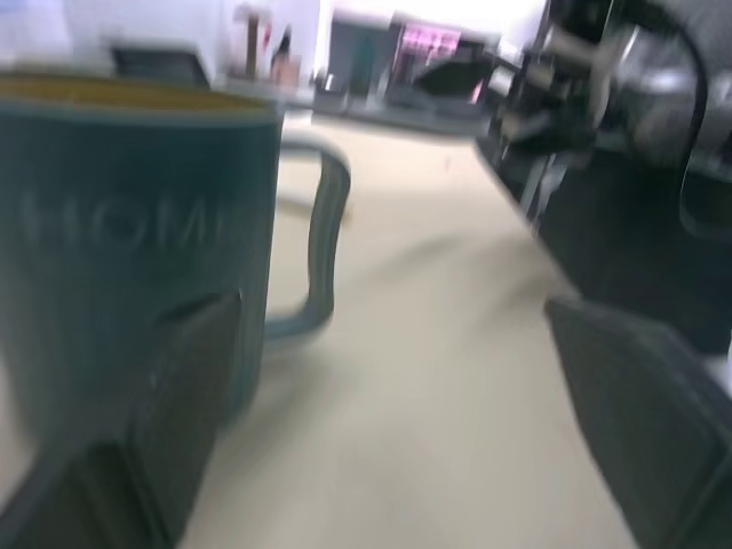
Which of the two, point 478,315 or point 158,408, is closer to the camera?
point 158,408

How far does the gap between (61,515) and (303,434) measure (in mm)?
103

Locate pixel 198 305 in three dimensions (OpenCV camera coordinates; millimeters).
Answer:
(-32, 6, 85)

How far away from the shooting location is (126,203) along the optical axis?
95 mm

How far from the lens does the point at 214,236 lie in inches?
4.38

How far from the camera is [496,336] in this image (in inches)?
9.15

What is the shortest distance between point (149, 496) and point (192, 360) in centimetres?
2.0

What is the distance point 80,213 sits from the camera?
0.306 feet

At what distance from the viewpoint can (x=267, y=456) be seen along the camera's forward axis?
141 mm

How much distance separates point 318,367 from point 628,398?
127mm

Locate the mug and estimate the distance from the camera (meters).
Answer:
(125, 229), 0.097 meters

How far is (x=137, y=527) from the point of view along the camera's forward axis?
0.062 metres

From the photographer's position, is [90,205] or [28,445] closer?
[90,205]

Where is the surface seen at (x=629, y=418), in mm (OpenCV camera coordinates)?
(43, 23, 72)

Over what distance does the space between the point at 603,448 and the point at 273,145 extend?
0.105 metres

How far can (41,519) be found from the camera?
5.1 centimetres

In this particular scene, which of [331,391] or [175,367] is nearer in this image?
[175,367]

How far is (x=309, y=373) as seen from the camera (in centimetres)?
17.9
